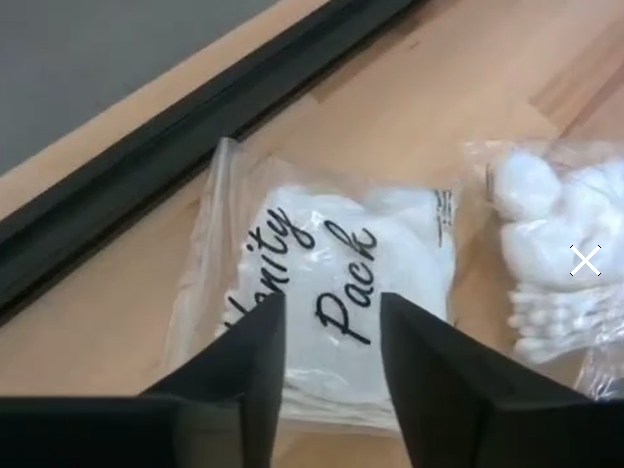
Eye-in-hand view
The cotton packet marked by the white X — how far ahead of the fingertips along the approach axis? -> Approximately 0.043 m.
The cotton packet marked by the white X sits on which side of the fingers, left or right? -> Confirmed: right.
